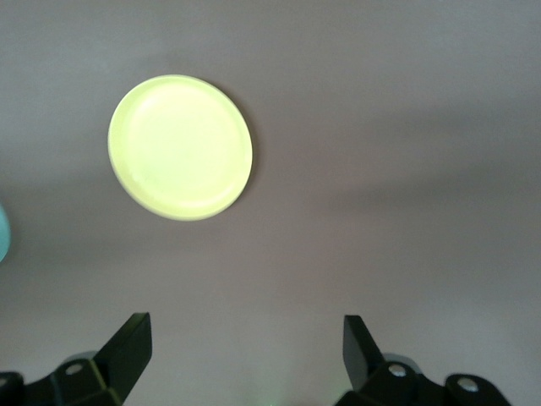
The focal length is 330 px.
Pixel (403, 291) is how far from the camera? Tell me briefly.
The distance from the camera to pixel (403, 291) is 504mm.
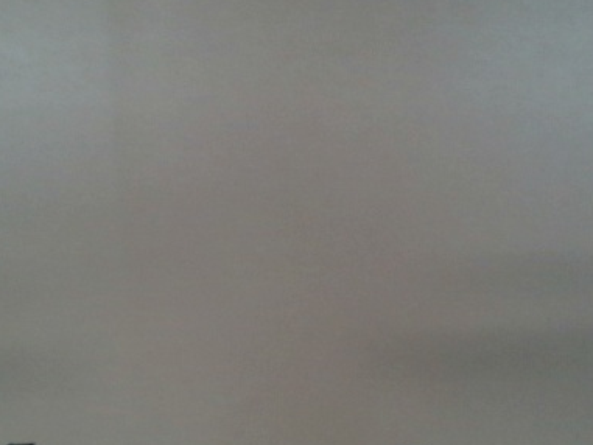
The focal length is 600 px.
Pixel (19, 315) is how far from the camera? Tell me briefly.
The distance from the camera to pixel (19, 315) is 576mm.
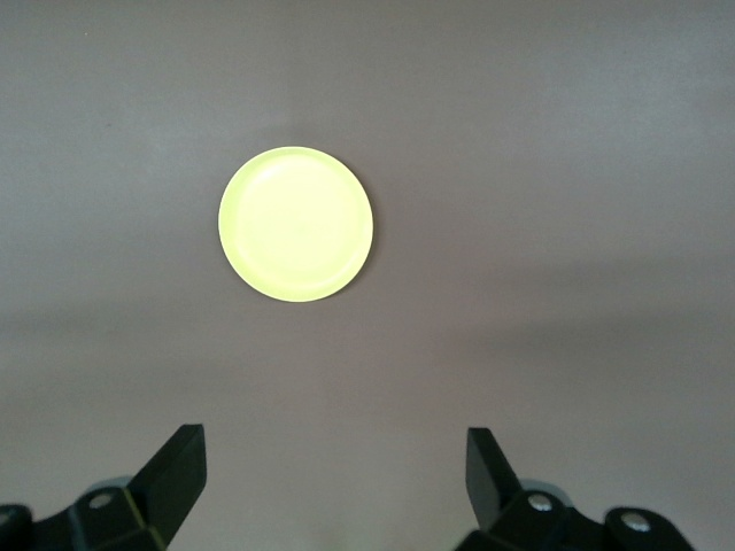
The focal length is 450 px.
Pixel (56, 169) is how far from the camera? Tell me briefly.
The distance from the camera to pixel (56, 169) is 546mm.
